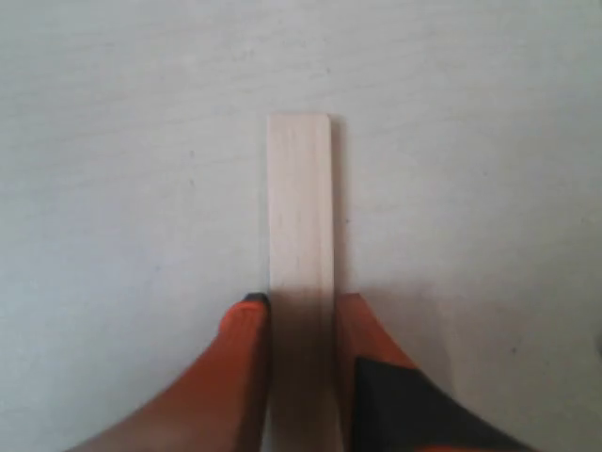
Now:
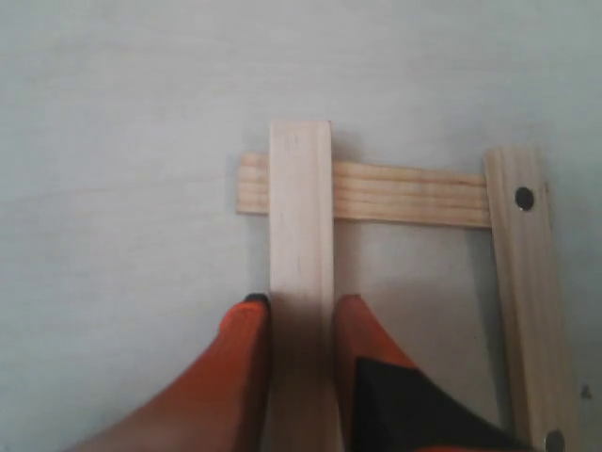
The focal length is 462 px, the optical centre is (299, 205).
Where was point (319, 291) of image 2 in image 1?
moved
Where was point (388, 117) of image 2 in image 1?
out of view
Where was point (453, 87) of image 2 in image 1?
out of view
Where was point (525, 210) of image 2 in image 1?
out of view
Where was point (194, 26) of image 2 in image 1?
out of view
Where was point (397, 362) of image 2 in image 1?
on the gripper
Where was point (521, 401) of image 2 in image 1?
out of view
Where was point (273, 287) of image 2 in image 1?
moved
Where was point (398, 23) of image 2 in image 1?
out of view
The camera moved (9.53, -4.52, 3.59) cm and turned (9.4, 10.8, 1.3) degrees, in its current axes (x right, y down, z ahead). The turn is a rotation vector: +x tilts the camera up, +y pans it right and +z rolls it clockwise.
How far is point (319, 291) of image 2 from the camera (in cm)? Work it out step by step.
Match in image 1: it moved, so can't triangulate
Depth ~ 11.5 cm
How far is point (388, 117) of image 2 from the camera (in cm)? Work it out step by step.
Match in image 1: out of view, so can't triangulate
Depth ~ 16.3 cm
